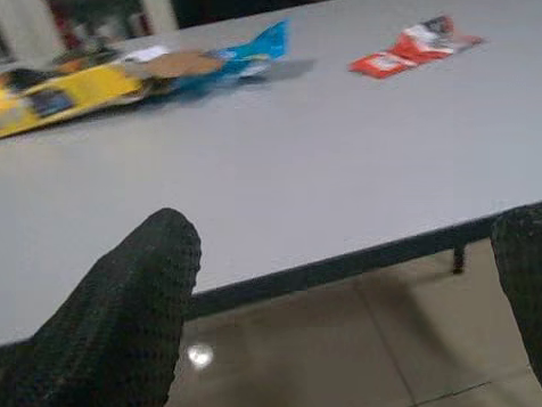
The Euclidean distance from the surface at x=245, y=47 to the surface at x=535, y=236 measures 0.448 m.
The surface at x=179, y=62 sits 0.465 m from the camera.
Of the surface at x=535, y=236 and the surface at x=103, y=133, the more remote from the camera is the surface at x=103, y=133.
As the crow flies, the surface at x=409, y=210 to the surface at x=179, y=62 is 0.310 m.
The image puts the surface at x=467, y=59 at a depth of 0.432 m.
The scene depth at the surface at x=245, y=47 is 0.488 m.
The camera is separated from the surface at x=409, y=210 by 0.248 m.
Relative to the camera, the surface at x=107, y=332 sits at a depth of 0.064 m.
